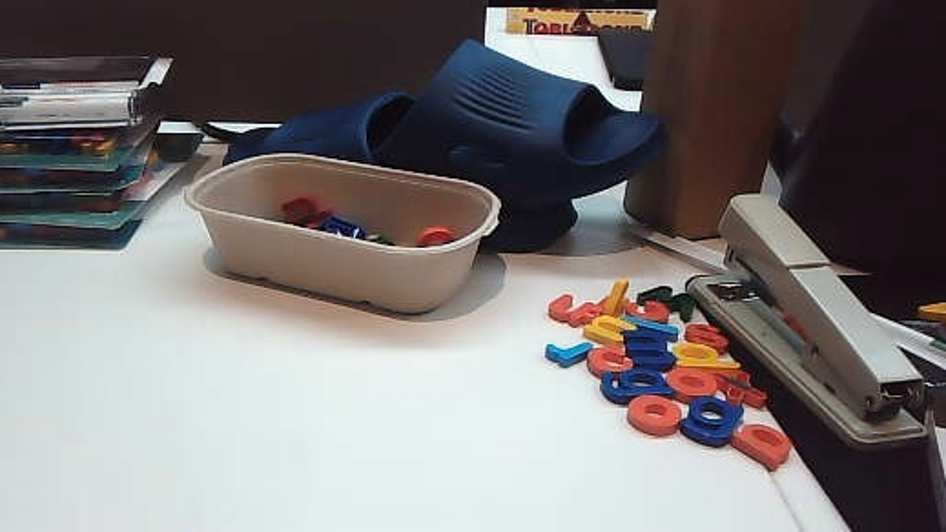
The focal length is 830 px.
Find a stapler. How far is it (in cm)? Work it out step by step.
Pixel: (781, 299)
Opposite edges: (727, 243), (913, 441)
Span in pixels = sqrt((913 - 727)^2 + (441 - 243)^2) = 272 px
Actual span: about 14.2 cm
Distance = focal length * actual span / span in pixels = 830 * 14.2 / 272 = 43.3 cm
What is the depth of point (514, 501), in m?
0.339
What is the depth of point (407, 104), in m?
0.602
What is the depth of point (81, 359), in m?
0.426
